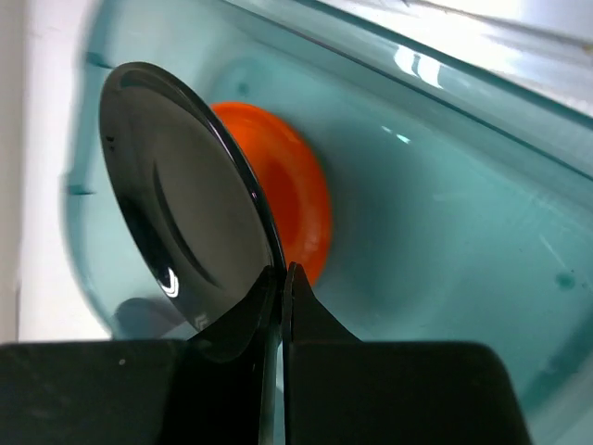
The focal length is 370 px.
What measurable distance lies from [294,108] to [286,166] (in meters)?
0.047

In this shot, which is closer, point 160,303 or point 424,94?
point 424,94

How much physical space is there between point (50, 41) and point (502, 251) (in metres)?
0.507

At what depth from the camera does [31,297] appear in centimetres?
57.6

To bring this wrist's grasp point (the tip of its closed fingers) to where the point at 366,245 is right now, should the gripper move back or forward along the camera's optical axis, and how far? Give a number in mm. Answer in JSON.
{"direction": "forward", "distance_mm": 85}

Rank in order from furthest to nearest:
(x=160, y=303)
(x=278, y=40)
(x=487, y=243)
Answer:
1. (x=160, y=303)
2. (x=278, y=40)
3. (x=487, y=243)

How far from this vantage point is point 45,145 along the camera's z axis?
18.33 inches

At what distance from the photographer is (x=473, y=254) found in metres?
0.199

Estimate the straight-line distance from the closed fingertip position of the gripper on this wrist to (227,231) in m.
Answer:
0.045

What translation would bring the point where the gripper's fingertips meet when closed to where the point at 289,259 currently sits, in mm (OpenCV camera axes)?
(0, 2, 83)

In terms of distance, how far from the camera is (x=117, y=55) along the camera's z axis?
0.248 m

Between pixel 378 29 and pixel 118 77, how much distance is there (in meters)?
0.143

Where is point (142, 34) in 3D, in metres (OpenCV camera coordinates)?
(-0.130, -0.158, 0.302)

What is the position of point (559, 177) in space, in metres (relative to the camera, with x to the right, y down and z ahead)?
(0.124, -0.023, 0.172)

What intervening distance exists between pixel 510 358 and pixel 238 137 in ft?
0.679

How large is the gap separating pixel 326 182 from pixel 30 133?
461 millimetres

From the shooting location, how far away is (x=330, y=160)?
238 mm

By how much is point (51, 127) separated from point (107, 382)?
0.525m

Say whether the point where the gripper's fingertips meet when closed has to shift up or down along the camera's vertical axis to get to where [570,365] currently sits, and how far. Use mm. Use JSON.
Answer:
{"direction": "down", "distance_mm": 52}

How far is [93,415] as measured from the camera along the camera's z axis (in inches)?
1.18

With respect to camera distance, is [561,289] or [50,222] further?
[50,222]

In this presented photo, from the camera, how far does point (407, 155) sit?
8.27 inches

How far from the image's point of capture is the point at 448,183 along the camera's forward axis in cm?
20.0

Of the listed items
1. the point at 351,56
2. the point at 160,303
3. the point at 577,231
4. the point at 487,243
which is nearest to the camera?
the point at 577,231

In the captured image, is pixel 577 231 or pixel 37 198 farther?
pixel 37 198

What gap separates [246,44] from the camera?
0.853 feet

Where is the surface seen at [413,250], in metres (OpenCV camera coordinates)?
(0.068, 0.015, 0.217)
